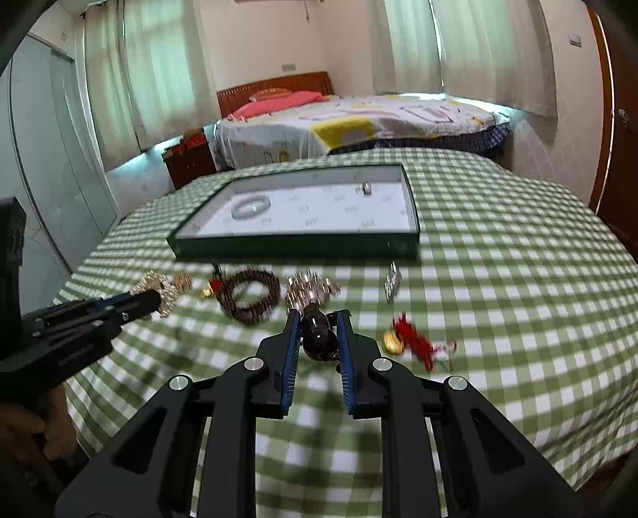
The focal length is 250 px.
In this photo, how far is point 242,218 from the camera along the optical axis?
1.232 feet

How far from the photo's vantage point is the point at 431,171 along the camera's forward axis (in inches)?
16.14

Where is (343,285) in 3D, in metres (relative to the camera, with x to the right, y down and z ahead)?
(0.023, 0.027, 0.230)

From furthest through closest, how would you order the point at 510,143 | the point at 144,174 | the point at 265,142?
1. the point at 144,174
2. the point at 510,143
3. the point at 265,142

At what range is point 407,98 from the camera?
1.448m

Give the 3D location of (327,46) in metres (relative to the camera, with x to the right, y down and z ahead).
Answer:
(0.098, -2.516, 2.127)

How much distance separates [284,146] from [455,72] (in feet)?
4.710

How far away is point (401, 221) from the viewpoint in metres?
0.296

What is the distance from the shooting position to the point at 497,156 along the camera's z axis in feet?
4.104

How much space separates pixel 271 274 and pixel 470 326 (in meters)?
0.193

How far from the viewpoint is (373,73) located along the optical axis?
178.7cm

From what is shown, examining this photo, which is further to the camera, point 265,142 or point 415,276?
point 265,142

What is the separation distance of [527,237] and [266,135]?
0.979 metres

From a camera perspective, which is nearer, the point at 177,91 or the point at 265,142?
the point at 265,142

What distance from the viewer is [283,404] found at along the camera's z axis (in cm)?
6.4

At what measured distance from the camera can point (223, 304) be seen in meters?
0.225

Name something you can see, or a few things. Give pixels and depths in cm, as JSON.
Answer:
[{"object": "pearls", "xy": [169, 297], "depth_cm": 17.3}, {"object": "dark bead pendant", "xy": [317, 338], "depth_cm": 11.1}]

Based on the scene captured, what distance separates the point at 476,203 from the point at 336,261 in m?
0.241
